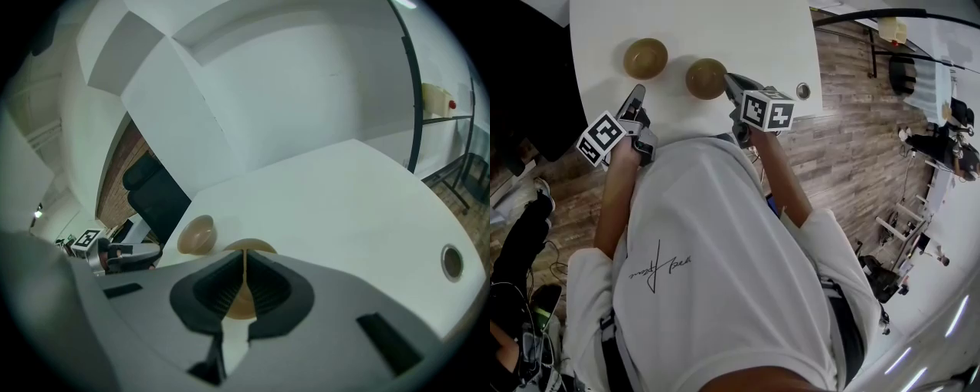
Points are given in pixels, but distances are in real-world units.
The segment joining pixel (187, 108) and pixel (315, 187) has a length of 52.0 cm.
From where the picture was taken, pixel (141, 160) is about 60.2 cm away.
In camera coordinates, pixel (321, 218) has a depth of 21.0 cm.
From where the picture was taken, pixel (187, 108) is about 35.8 cm away.
